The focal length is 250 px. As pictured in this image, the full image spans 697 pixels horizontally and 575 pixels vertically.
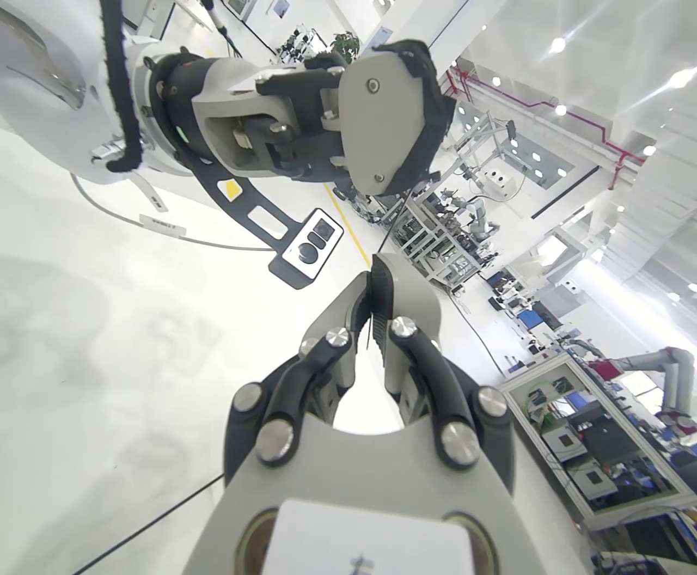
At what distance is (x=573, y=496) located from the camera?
229.4 cm

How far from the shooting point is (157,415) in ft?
0.72

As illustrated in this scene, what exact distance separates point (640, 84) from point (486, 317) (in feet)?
14.26

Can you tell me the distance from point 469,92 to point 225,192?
8023 mm

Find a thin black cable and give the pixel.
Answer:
(152,523)

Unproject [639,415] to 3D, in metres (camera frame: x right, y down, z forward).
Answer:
(2.629, 1.431, 2.354)

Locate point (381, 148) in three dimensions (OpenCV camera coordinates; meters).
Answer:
(0.006, -0.058, 0.116)

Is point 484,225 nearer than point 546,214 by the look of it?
Yes

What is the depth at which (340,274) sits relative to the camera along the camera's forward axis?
218.3cm

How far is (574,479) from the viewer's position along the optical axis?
2.34 metres

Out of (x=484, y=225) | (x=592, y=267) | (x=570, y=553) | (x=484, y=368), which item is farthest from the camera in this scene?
(x=592, y=267)

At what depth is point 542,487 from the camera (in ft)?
7.37

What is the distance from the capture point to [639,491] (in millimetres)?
2117

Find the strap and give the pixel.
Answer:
[393, 226]

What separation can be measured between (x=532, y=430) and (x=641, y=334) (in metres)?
4.33

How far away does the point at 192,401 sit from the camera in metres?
0.25

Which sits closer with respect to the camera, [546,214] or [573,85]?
[573,85]

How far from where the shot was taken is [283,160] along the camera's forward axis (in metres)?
0.12

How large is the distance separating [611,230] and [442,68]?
5.07m
